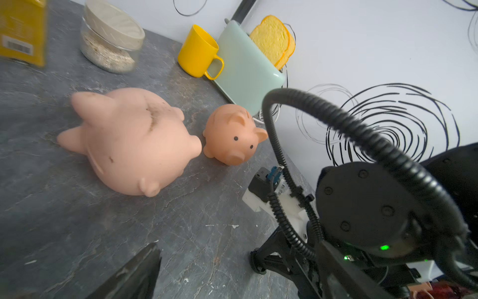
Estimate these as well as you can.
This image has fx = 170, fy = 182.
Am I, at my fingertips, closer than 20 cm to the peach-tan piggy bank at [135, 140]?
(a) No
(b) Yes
b
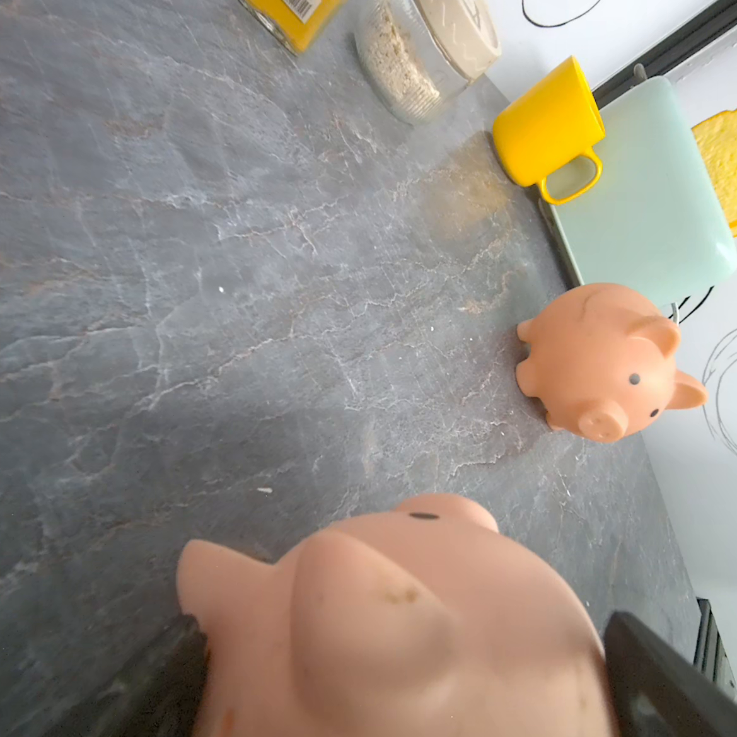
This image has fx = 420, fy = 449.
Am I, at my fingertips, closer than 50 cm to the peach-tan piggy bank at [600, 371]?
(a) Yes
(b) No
a
